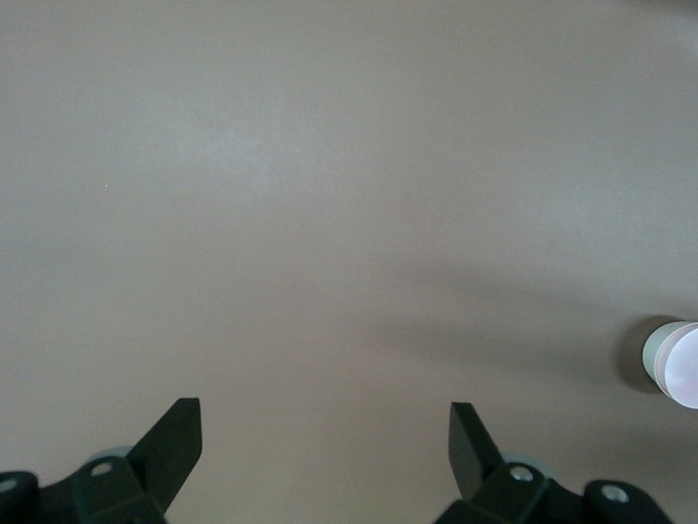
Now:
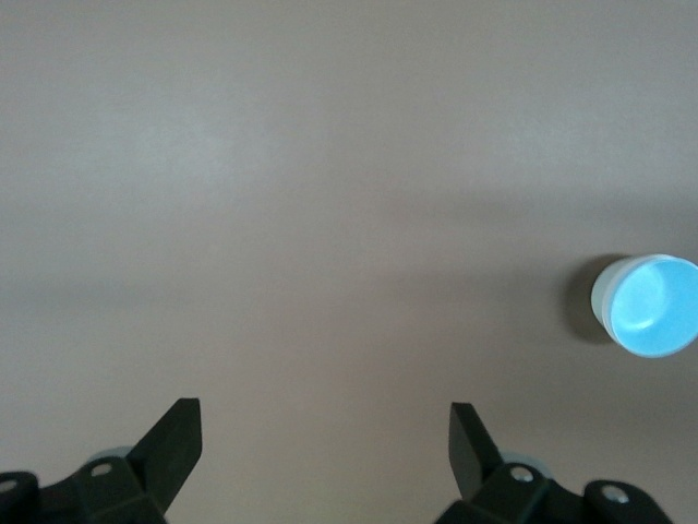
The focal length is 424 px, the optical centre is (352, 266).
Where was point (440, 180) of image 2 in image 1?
[534, 228]
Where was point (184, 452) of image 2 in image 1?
on the gripper
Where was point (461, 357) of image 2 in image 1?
[521, 382]
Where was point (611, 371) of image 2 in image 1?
[648, 422]
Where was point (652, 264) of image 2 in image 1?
out of view
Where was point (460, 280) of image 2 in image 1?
[534, 314]
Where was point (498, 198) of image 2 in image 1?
[579, 252]
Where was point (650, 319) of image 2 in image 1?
[693, 380]
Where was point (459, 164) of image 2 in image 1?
[552, 218]
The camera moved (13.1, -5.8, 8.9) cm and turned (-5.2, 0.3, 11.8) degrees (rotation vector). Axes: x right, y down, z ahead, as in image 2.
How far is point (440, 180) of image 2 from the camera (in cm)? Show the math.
Match in image 1: (534, 228)
Lens distortion: small
Without the rotation = (534, 228) rotated by (5.2, -0.3, -11.8) degrees = (519, 152)
Disparity in x = 519 - 440 = 79 px
Pixels from centre = 519 - 352 = 167 px
Depth = (focal length * move right - pixels from centre * move ahead) / disparity = (424 * 13.1 - 167 * 8.9) / 79 = (5554.4 - 1486.3) / 79 = 4068.1 / 79 = 51.5 cm
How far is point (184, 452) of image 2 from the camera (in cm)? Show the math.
Match in image 1: it moves with the camera, so can't triangulate
Depth by eye: about 13.7 cm
